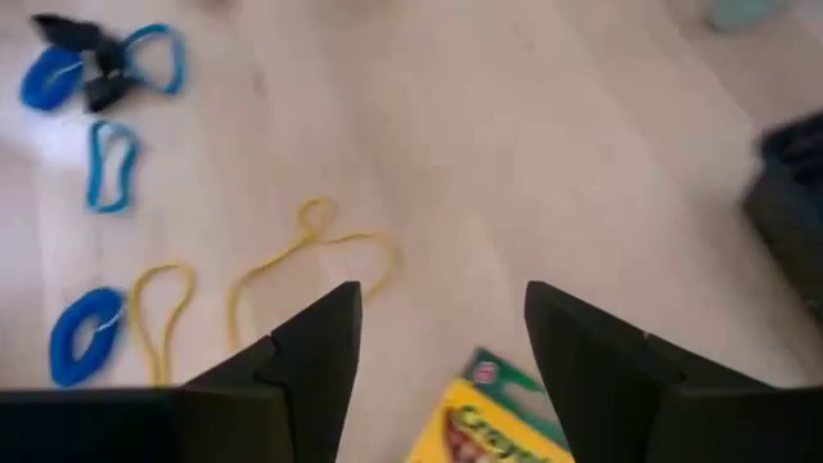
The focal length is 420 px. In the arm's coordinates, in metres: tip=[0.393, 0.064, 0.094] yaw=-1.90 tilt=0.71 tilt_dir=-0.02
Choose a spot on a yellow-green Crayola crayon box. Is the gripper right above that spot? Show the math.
Yellow-green Crayola crayon box: at (493, 425)
Where the gripper would land: (485, 329)
Error right in the image ≈ 0.003 m
Error up in the image ≈ -0.042 m
Image right, in the arm's axes = (cos(yaw), sin(yaw)) = (cos(-1.90), sin(-1.90)) = (-0.323, -0.946)
Image up, in the arm's axes = (-sin(yaw), cos(yaw)) = (0.946, -0.323)
Move = error right × image right + error up × image up = 0.003 × (-0.323, -0.946) + (-0.042) × (0.946, -0.323) = (-0.041, 0.011) m
New position = tip + move = (0.393, 0.064) + (-0.041, 0.011) = (0.352, 0.075) m
Distance to move = √((-0.041)² + 0.011²) = 0.042 m
Lined up (within 0.02 m)? 0.042 ≥ 0.02, so no
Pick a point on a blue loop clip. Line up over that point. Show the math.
Blue loop clip: at (98, 304)
Where the gripper would land: (485, 329)
Error right in the image ≈ -0.232 m
Error up in the image ≈ 0.016 m
Image right, in the arm's axes = (cos(yaw), sin(yaw)) = (cos(-1.90), sin(-1.90)) = (-0.323, -0.946)
Image up, in the arm's axes = (-sin(yaw), cos(yaw)) = (0.946, -0.323)
Move = error right × image right + error up × image up = -0.232 × (-0.323, -0.946) + 0.016 × (0.946, -0.323) = (0.090, 0.214) m
New position = tip + move = (0.393, 0.064) + (0.090, 0.214) = (0.483, 0.278) m
Distance to move = √(0.090² + 0.214²) = 0.232 m
Lined up to begin with (within 0.02 m)? 0.232 ≥ 0.02, so no
